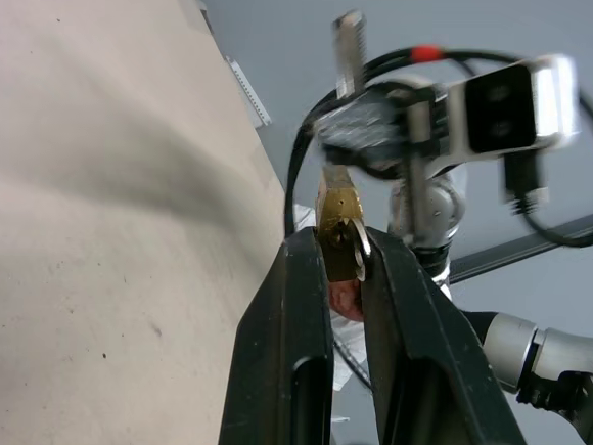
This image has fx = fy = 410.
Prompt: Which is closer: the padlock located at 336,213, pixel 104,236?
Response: padlock located at 336,213

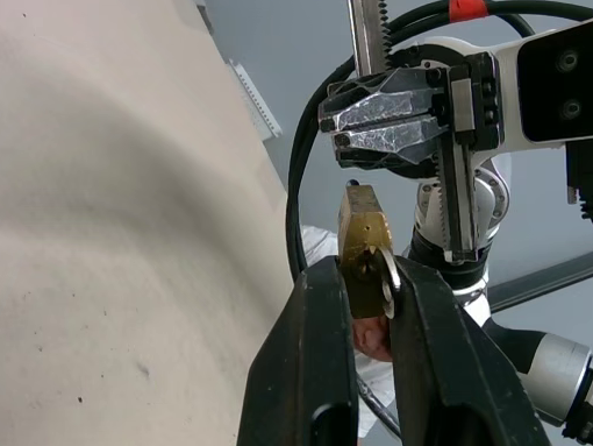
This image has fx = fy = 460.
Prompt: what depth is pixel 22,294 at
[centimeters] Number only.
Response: 16.3

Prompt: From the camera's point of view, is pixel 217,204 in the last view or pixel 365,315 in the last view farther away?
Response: pixel 217,204 in the last view

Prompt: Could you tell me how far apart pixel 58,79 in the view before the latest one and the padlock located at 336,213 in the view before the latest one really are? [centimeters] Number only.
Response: 18.6

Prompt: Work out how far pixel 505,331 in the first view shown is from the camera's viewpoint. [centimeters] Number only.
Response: 36.3

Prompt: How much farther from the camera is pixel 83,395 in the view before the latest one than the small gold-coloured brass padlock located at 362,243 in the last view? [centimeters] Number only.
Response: 4.7

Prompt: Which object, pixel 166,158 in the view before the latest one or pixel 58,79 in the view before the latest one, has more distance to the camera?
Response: pixel 166,158 in the view before the latest one

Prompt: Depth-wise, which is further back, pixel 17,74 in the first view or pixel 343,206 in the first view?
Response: pixel 17,74 in the first view

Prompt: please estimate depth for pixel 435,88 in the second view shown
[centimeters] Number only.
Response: 17.0

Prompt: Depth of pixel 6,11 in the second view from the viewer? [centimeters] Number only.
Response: 22.4

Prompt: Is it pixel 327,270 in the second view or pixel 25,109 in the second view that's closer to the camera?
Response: pixel 327,270 in the second view

